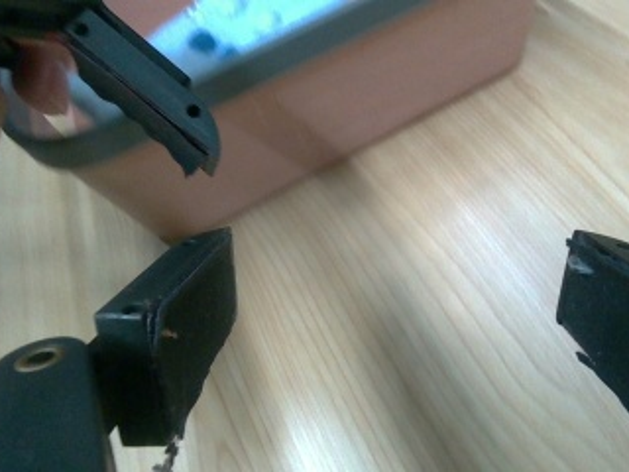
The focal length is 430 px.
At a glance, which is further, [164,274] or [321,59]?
[321,59]

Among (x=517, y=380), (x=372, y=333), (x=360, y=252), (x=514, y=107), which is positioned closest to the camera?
(x=517, y=380)

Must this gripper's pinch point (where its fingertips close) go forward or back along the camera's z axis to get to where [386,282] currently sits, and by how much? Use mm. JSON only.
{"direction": "forward", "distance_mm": 86}

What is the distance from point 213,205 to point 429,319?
0.397 ft

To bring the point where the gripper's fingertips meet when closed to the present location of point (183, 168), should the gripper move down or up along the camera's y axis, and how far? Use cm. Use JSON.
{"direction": "up", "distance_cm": 2.4}

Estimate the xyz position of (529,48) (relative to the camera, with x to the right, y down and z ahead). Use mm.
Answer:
(131, -115, 248)

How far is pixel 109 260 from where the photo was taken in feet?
0.81

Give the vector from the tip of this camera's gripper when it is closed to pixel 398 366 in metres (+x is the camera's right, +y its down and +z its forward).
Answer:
(0.015, 0.048, 0.065)

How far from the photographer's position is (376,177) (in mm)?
229

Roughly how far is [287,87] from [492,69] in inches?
4.97

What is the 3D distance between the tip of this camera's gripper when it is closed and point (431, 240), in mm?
97

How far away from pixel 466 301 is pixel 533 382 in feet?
0.13

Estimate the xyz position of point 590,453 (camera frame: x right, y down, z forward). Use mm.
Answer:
(98, 77, 142)

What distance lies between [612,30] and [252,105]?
22.3 cm

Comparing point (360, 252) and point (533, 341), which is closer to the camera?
point (533, 341)

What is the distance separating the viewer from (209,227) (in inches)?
9.34

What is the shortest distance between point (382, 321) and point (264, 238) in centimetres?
7.8

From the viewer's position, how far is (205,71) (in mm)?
165

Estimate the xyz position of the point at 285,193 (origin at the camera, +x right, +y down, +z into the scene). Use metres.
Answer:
(-0.015, -0.023, 0.239)

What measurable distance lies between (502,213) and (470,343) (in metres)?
0.07

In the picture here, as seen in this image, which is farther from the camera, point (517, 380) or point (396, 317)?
point (396, 317)

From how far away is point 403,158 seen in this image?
9.08 inches

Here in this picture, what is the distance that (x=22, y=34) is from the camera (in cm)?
10.2

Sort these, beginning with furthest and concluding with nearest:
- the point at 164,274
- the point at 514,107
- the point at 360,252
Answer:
1. the point at 514,107
2. the point at 360,252
3. the point at 164,274

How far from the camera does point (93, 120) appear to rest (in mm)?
167

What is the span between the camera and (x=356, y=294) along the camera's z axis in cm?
19.7

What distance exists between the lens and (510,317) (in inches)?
6.80
